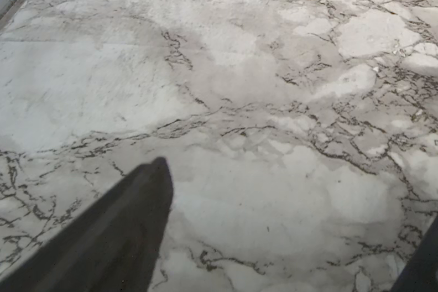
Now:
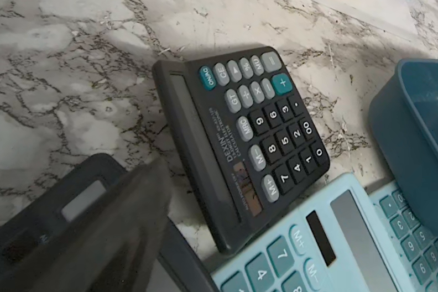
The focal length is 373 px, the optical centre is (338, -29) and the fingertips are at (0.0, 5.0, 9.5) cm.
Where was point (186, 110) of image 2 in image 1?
out of view
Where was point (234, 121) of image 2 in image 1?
out of view
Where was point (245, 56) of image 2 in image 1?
out of view
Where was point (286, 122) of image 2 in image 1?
out of view
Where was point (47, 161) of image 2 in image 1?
[401, 210]
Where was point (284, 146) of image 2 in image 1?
out of view
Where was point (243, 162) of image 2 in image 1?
out of view
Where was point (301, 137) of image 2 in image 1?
out of view
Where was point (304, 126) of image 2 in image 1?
out of view
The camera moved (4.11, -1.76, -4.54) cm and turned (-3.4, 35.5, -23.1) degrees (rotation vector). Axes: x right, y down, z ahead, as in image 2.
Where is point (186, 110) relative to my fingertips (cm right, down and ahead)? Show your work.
Same point in image 1: out of view, so can't triangulate
Depth by eye ~ 24.4 cm
Right of the camera ~ -9.9 cm
Down from the camera ~ 8.5 cm
Offset = (right, down, depth) - fingertips = (-9.9, 8.5, 24.4) - (0.0, 5.0, 9.5) = (-9.9, 3.5, 14.9) cm
Between the fingers? no
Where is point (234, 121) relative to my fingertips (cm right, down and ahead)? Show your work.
Same point in image 1: out of view, so can't triangulate
Depth by eye ~ 27.5 cm
Right of the camera ~ -7.7 cm
Down from the camera ~ 10.3 cm
Offset = (right, down, depth) - fingertips = (-7.7, 10.3, 27.5) - (0.0, 5.0, 9.5) = (-7.7, 5.3, 18.0) cm
Between the fingers? no
